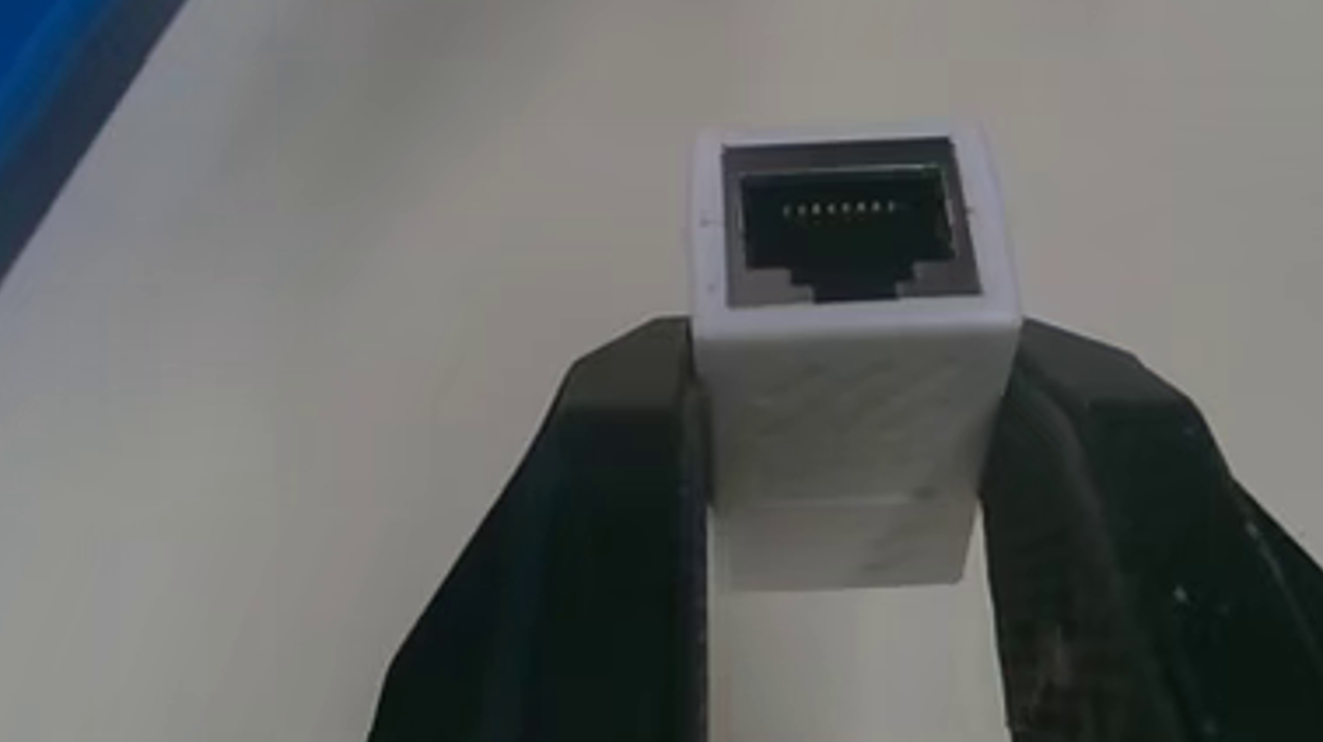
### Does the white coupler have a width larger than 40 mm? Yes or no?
no

